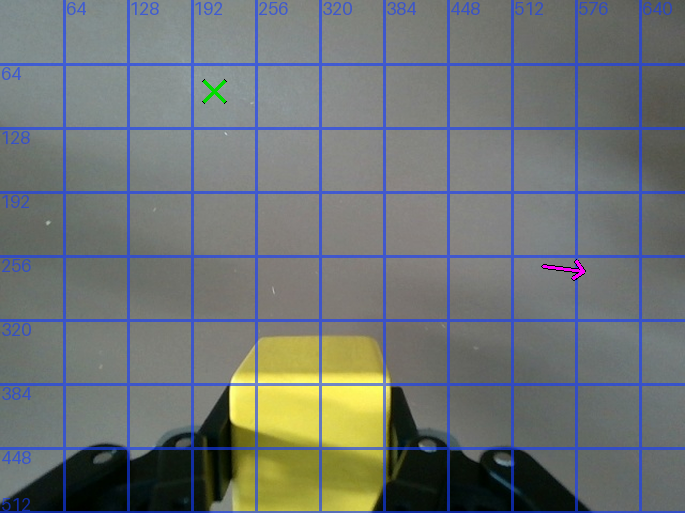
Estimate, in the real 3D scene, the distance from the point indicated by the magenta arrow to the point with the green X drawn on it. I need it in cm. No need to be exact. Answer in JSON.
{"result_cm": 35}

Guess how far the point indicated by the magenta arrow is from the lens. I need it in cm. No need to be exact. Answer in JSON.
{"result_cm": 36}

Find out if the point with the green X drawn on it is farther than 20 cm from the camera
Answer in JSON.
{"result": true}

